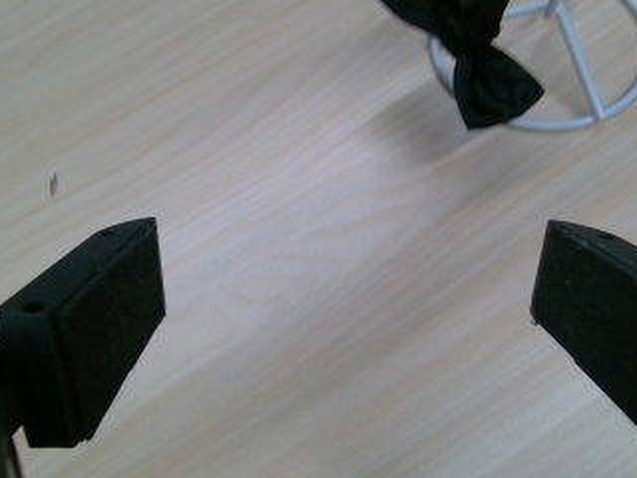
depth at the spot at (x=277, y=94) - 28.7 cm.
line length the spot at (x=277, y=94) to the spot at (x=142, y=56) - 10.9 cm.
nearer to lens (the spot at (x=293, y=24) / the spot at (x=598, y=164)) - The spot at (x=598, y=164).
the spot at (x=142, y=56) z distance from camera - 30.9 cm.
